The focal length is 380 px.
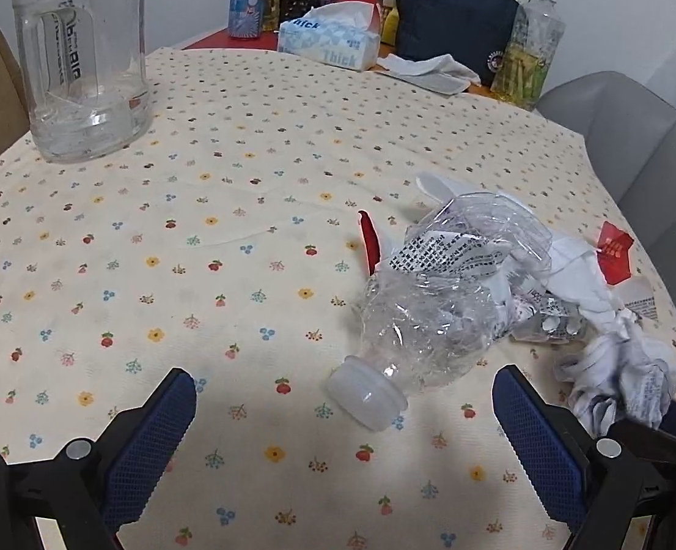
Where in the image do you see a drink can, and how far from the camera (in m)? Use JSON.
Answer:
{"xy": [246, 9], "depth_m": 0.526}

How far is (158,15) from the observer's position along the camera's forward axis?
804 mm

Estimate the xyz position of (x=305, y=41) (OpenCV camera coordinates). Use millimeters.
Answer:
(-48, -335, 467)

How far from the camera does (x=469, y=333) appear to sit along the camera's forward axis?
15.3cm

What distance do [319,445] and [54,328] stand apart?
14.5cm

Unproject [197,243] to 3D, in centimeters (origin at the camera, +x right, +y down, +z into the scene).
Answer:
(-8.3, -1.8, 21.0)

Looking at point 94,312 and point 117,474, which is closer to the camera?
point 117,474

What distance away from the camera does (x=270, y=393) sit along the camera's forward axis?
0.515 feet

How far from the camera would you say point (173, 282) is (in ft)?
0.616

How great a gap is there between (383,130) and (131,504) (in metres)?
0.363

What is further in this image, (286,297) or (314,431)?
(286,297)

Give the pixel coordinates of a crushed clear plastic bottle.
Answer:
[440,297]

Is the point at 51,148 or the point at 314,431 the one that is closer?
the point at 314,431

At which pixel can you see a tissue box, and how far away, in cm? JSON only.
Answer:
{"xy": [330, 40], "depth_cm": 45.7}

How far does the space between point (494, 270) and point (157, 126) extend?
0.309 m

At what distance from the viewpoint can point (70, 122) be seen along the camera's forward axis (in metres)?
0.229

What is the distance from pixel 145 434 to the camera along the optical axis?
0.078 metres

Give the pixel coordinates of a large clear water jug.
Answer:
[83, 40]

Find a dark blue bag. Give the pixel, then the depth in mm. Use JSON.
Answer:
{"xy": [456, 21], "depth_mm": 522}

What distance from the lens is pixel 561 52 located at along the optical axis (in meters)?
0.781

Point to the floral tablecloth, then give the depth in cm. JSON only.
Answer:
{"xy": [129, 303], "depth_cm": 17.3}

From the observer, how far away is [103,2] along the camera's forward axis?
0.584 ft

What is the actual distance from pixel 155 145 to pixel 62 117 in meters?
0.089
